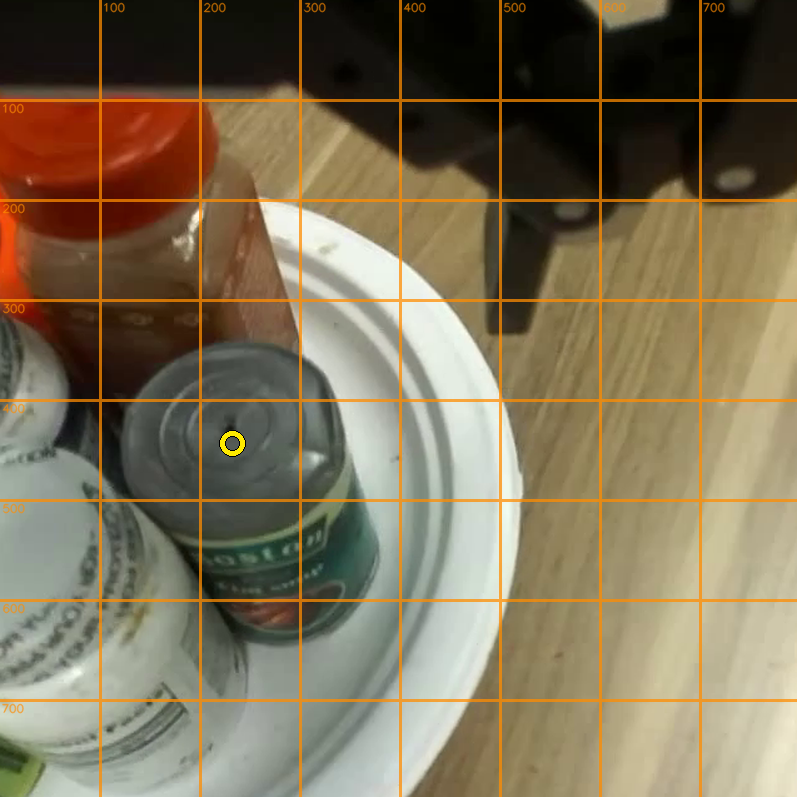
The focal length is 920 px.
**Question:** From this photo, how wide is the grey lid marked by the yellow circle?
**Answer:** 4 centimetres

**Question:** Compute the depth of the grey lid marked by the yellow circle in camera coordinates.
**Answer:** 17 centimetres

